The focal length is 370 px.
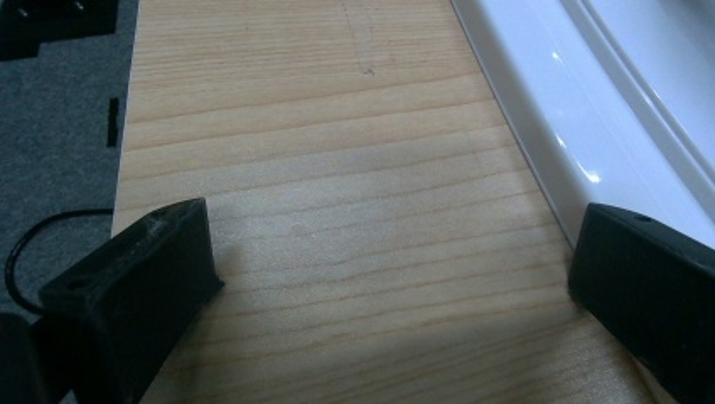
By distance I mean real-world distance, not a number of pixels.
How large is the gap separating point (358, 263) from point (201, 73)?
0.088m

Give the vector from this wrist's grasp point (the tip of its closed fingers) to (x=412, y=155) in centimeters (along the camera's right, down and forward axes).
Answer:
(0.8, -2.2, 0.3)

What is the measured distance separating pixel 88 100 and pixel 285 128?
101.4 centimetres

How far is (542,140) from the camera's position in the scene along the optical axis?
0.366ft

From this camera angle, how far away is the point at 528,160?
115 mm

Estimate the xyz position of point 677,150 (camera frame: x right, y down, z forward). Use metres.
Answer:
(0.098, -0.016, 0.111)

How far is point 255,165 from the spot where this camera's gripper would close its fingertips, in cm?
4.6

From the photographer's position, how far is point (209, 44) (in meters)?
0.134

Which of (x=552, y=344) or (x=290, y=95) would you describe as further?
(x=290, y=95)

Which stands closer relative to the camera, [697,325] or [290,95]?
[697,325]

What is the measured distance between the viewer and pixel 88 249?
0.732 metres

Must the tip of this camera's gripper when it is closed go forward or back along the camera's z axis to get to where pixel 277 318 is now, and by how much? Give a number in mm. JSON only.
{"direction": "back", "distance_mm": 18}

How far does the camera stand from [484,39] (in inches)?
5.11

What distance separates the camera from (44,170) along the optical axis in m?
0.805

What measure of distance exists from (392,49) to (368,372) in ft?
0.356

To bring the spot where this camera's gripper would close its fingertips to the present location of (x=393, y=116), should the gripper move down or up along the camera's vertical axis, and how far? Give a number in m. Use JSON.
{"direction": "up", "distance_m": 0.036}

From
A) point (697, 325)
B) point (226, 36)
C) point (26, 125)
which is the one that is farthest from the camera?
point (26, 125)

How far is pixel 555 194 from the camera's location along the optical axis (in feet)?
0.355

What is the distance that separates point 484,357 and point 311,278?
1.94 inches

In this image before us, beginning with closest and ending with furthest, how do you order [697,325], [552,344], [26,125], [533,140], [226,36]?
[697,325] < [552,344] < [533,140] < [226,36] < [26,125]

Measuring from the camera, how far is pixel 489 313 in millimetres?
97

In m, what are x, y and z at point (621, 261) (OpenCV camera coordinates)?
(0.053, 0.012, 0.073)

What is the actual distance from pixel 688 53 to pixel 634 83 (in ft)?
0.087

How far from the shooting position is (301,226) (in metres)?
0.106

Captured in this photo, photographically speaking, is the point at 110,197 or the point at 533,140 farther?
the point at 110,197

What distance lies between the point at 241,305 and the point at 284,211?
29 mm

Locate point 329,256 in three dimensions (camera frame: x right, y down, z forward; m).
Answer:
(-0.008, 0.015, 0.103)
